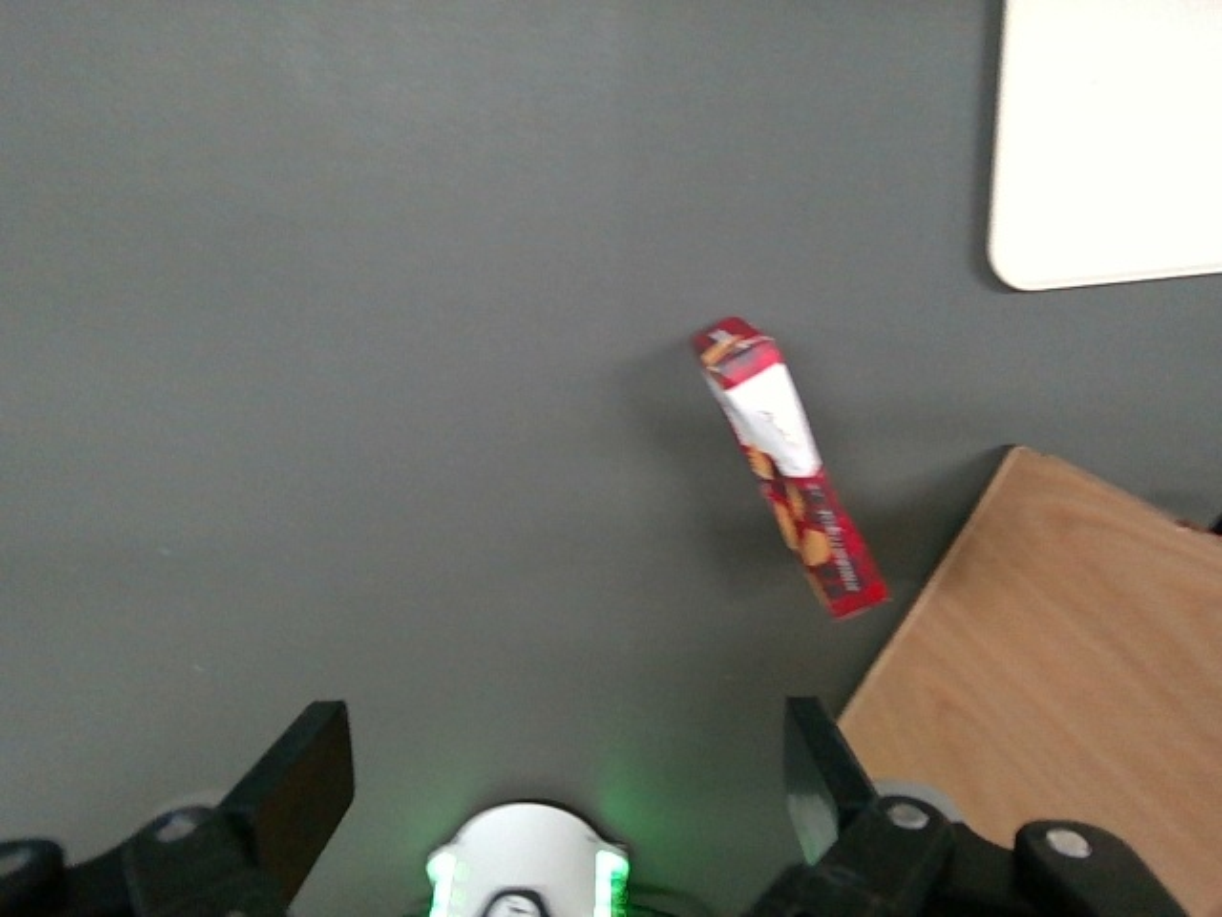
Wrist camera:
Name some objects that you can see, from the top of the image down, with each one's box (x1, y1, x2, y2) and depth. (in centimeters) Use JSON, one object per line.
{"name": "red snack box", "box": [693, 317, 888, 619], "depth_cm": 45.7}
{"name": "wooden board", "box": [840, 449, 1222, 917], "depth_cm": 46.2}

